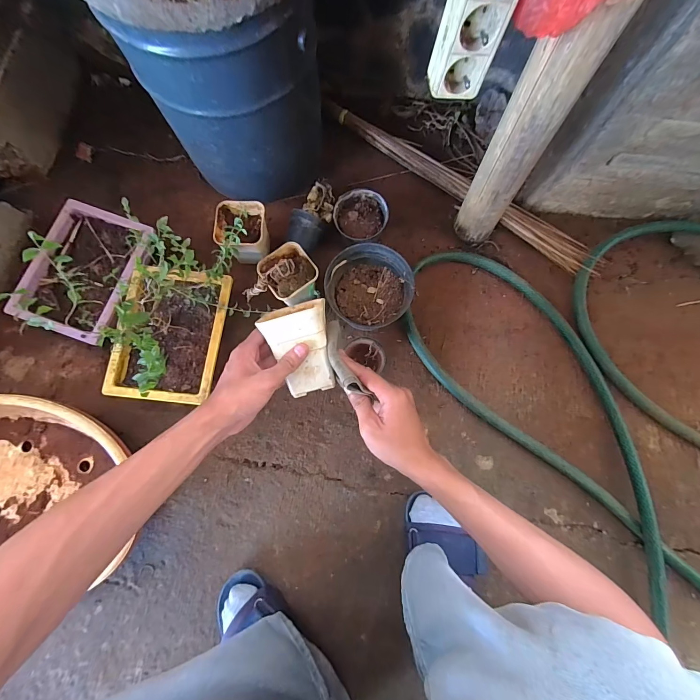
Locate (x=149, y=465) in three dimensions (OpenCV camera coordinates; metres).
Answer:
(-0.180, 0.104, 0.302)

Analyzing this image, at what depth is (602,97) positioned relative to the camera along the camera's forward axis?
0.49 meters

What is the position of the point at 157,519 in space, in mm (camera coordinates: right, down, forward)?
(-327, 289, 572)

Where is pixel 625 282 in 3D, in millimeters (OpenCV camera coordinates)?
(552, -135, 673)

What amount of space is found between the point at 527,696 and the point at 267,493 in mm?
475

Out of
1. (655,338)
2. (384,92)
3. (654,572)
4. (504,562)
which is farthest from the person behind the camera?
(384,92)

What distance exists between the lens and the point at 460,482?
0.36m

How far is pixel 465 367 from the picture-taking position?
2.085ft

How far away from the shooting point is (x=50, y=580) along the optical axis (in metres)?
0.23

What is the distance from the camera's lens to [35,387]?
24.00 inches

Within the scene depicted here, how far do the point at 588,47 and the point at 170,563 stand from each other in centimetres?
88.2

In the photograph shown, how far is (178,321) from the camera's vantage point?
58.1 cm

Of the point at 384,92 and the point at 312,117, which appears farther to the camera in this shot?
the point at 384,92

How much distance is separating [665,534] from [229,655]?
699 mm

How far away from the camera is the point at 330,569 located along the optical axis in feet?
1.84

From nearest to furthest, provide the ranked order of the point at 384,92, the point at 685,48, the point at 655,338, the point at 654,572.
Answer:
the point at 685,48 < the point at 654,572 < the point at 655,338 < the point at 384,92

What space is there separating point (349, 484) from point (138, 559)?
371mm

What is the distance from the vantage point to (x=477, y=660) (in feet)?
0.79

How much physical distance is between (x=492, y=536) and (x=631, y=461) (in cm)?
39.8

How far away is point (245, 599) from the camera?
523 millimetres

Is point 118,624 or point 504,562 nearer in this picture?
point 504,562

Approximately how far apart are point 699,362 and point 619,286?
0.665 feet

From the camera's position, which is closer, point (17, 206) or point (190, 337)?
point (190, 337)
